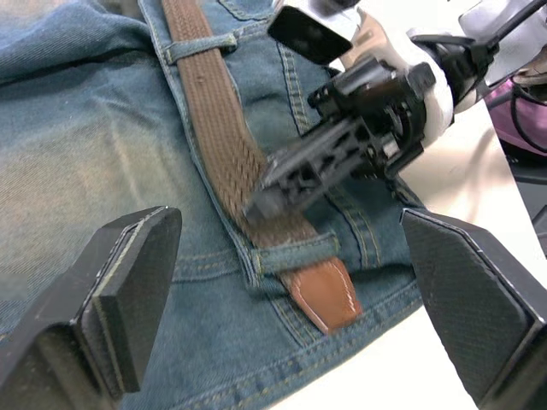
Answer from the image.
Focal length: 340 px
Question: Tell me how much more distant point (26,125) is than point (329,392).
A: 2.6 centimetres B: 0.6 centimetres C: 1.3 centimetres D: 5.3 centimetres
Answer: D

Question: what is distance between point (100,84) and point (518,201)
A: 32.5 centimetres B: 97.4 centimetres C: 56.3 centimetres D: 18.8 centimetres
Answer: A

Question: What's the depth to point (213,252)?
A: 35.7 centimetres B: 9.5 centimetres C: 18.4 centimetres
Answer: C

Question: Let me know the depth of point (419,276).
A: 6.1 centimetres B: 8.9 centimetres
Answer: B

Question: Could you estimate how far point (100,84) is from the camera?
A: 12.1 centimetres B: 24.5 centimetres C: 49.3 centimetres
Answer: B

